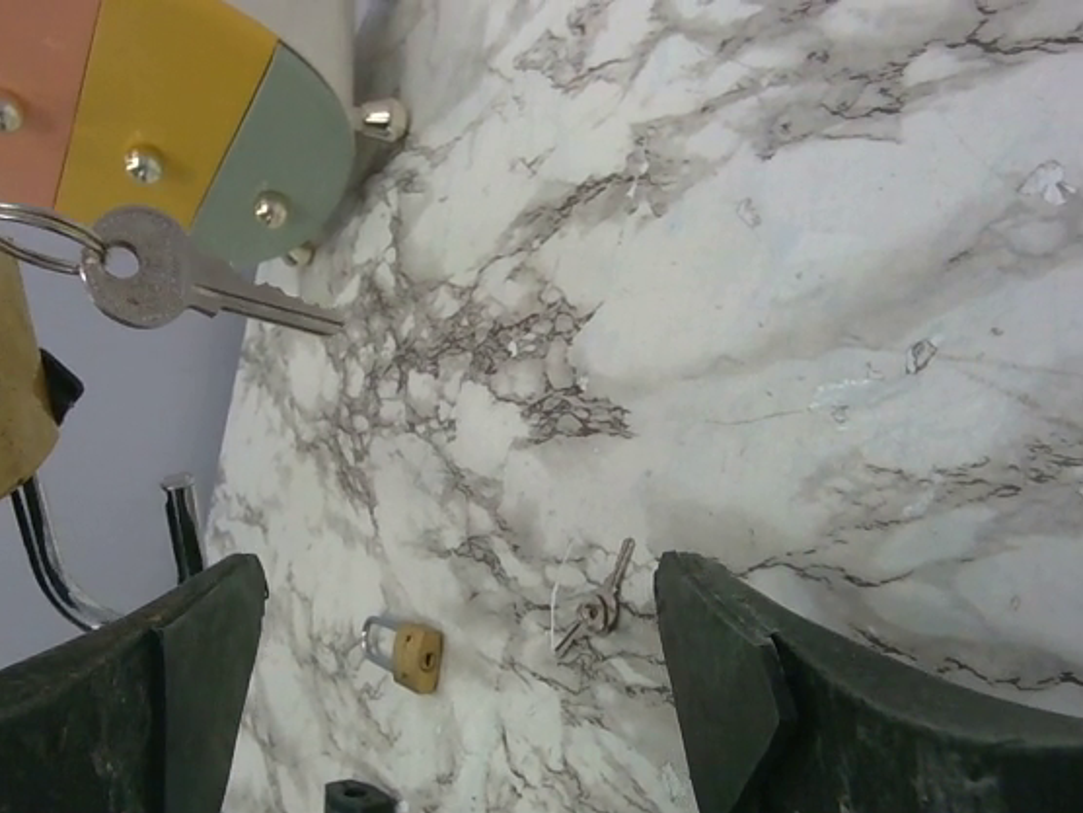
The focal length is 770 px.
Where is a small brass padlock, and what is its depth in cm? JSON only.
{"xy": [415, 661], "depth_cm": 35.7}
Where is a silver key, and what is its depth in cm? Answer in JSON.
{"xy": [176, 277], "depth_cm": 12.9}
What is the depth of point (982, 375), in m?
0.181
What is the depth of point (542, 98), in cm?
35.5
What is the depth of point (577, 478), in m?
0.298
